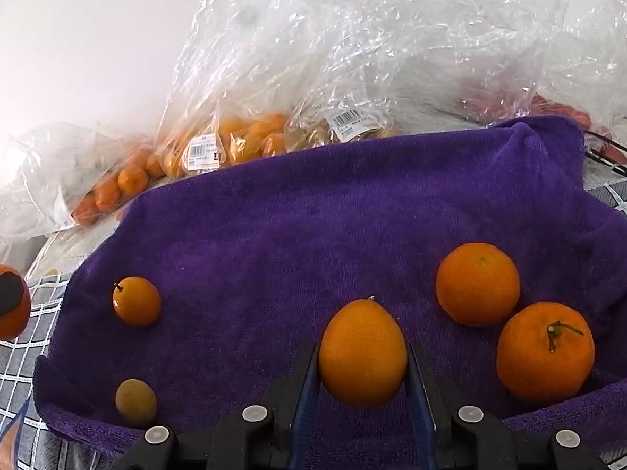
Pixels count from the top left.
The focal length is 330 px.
<question>If each half of the frame held a separate inventory, which half's inventory, left or right, would contain the yellowish fruit at (135, 402)?</question>
<answer>left</answer>
<question>If you're looking at the small oval orange fruit at (363, 352) in the image and want to look at the yellowish fruit at (135, 402) next, which way do you shift your gaze, left or right?</question>
<answer>left</answer>
